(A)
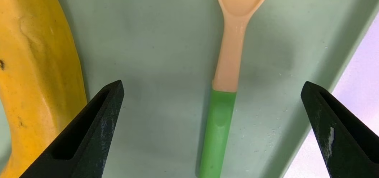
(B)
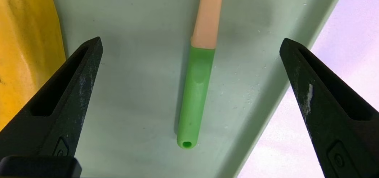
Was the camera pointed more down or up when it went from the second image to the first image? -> up
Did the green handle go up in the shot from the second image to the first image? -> no
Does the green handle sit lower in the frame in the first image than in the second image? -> yes
